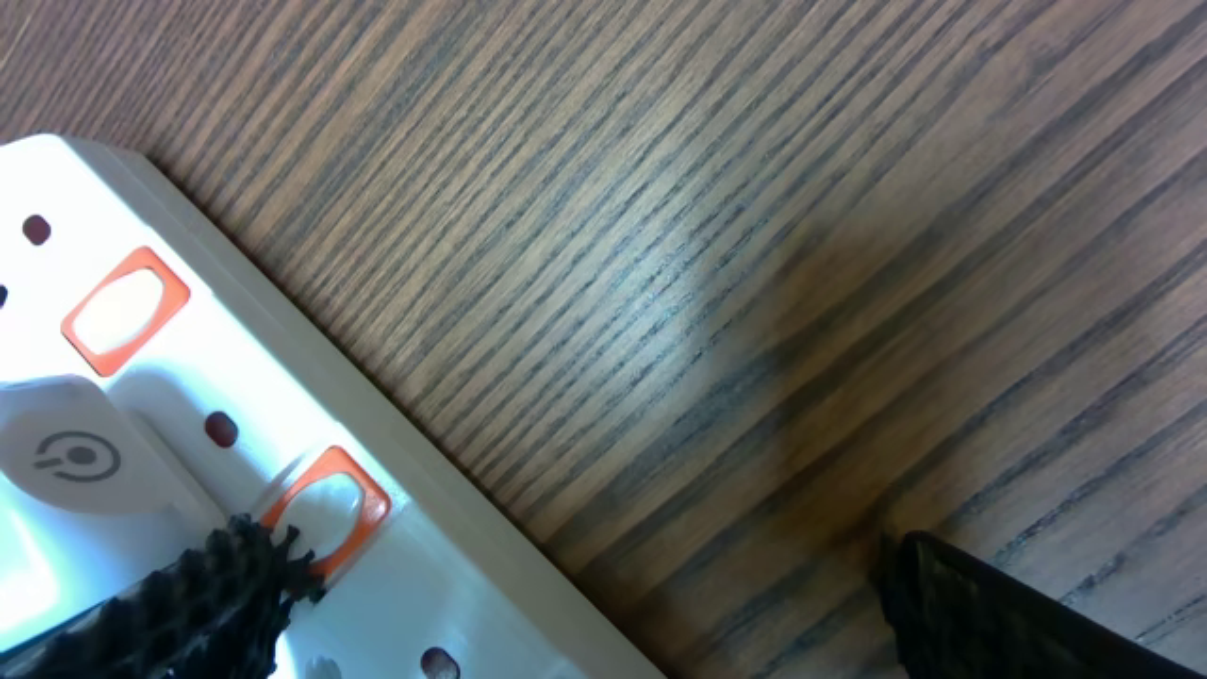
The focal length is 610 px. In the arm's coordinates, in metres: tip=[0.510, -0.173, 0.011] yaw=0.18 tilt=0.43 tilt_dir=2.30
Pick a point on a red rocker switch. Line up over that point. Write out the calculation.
Red rocker switch: pixel (321, 506)
Where the gripper would land: (620, 521)
Error right in the picture ≈ -0.048 m
Error up in the picture ≈ 0.006 m
Picture right, in the arm's axes = (cos(yaw), sin(yaw)) = (cos(0.18), sin(0.18)) = (0.984, 0.179)
Picture up, in the arm's axes = (-sin(yaw), cos(yaw)) = (-0.179, 0.984)
Move = error right × picture right + error up × picture up = -0.048 × (0.984, 0.179) + 0.006 × (-0.179, 0.984) = (-0.048, -0.003) m
New position = tip + move = (0.510, -0.173) + (-0.048, -0.003) = (0.462, -0.176) m
Length of the move = √((-0.048)² + (-0.003)²) = 0.048 m
Lined up already (within 0.02 m)? 0.048 ≥ 0.02, so no
